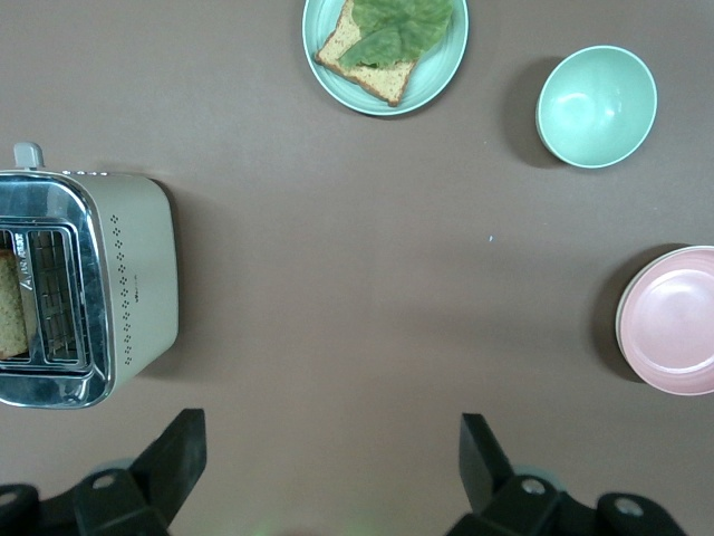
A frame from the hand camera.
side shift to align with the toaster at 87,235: 0.26 meters to the left
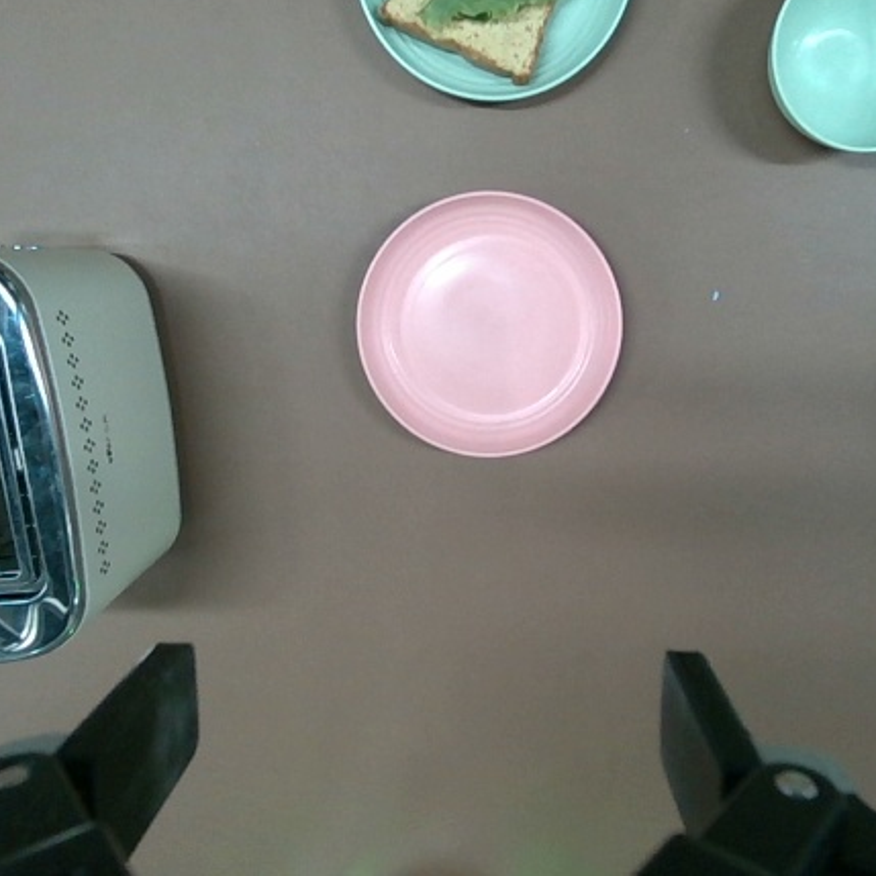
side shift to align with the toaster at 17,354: 0.25 meters to the left
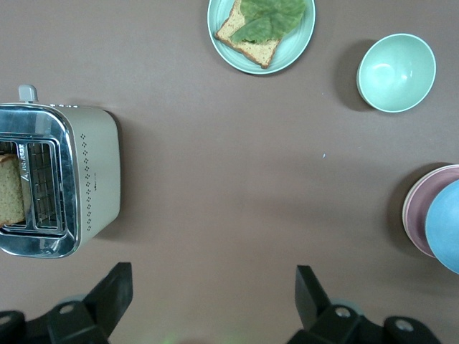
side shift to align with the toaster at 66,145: 0.24 meters to the left
